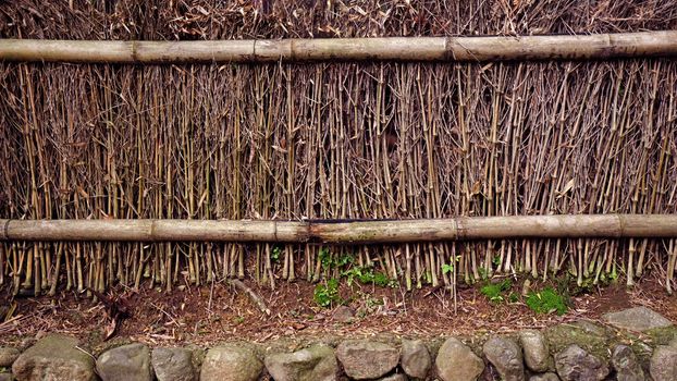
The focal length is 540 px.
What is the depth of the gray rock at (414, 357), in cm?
326.2
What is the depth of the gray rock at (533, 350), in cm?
329.7
